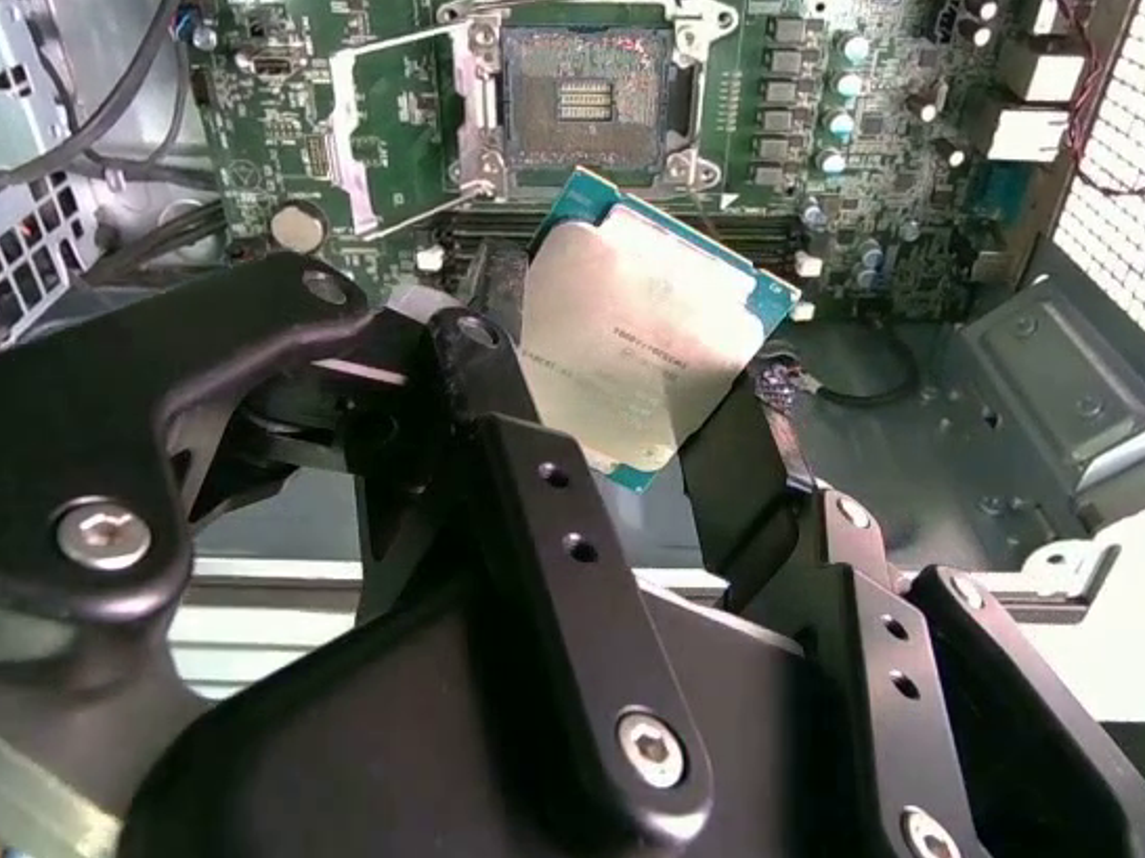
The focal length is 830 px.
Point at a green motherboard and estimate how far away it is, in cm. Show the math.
Location: (827, 74)
Edge pixels: (200, 104), (1066, 104)
Size in the image = 1066 - 200 = 866 px
Real size ≈ 30.1 cm
Depth = focal length · real size / size in the image = 830 · 30.1 / 866 = 28.8 cm
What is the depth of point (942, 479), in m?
0.27
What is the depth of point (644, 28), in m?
0.28
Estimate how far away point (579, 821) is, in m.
0.06
